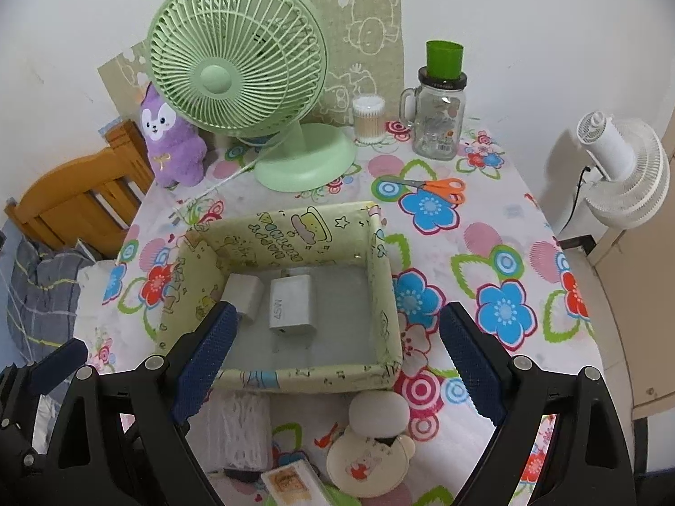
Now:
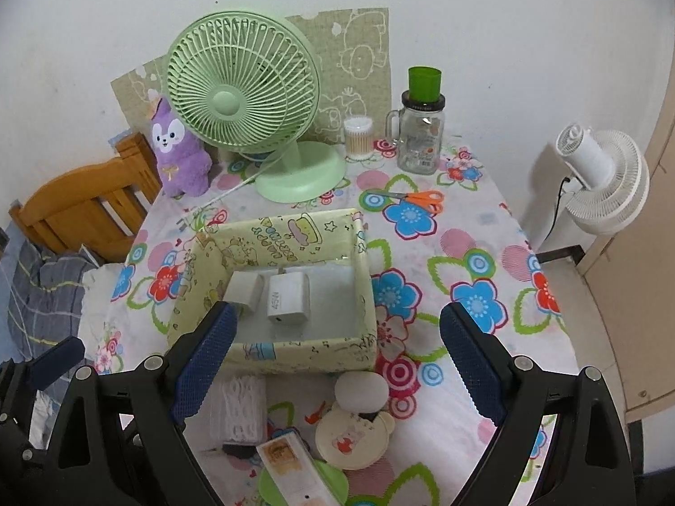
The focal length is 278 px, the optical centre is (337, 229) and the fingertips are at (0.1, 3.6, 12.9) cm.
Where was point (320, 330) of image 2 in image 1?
[330, 341]
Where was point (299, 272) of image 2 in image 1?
[305, 275]
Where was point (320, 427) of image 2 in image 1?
[331, 451]
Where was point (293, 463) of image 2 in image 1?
[302, 493]
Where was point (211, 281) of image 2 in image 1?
[205, 287]
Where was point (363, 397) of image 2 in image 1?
[381, 420]
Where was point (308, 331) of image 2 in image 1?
[317, 343]
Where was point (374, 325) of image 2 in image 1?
[398, 348]
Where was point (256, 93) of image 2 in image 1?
[252, 65]
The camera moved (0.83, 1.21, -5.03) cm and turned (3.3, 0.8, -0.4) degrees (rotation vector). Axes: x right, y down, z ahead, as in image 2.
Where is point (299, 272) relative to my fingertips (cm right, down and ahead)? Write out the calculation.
Match in image 1: (305, 275)
Lens distortion: small
Without the rotation = (305, 275) rotated by (-3.3, -0.8, 0.4) degrees = (300, 291)
Parallax in y = 291 - 272 = 19 px
Pixels from centre = 291 - 229 = 62 px
Depth = (focal length × move down - pixels from centre × move ahead) / parallax = (278 × 1.21 - 62 × (-5.03)) / 19 = (336.38 - (-311.86)) / 19 = 648.24 / 19 = 34.1 cm
Right of the camera = (x - centre x) × depth / focal length = (299 - 337) × 34.1 / 278 = -4.7 cm
Down from the camera = (y - centre y) × depth / focal length = (272 - 229) × 34.1 / 278 = 5.3 cm
From the fingertips = (right, down, depth) - fingertips = (-4.7, 5.3, 34.1) - (0.1, 3.6, 12.9) = (-4.8, 1.7, 21.2) cm
Between the fingers? no
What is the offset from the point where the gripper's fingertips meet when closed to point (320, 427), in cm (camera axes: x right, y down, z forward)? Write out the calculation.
Match in image 1: (331, 451)
Lens distortion: too large to triangulate
Depth ≈ 23.0 cm
Right of the camera ≈ -1.8 cm
Down from the camera ≈ 20.1 cm
From the fingertips = (right, down, depth) - fingertips = (-1.8, 20.1, 23.0) - (0.1, 3.6, 12.9) = (-1.9, 16.5, 10.1) cm
Between the fingers? no
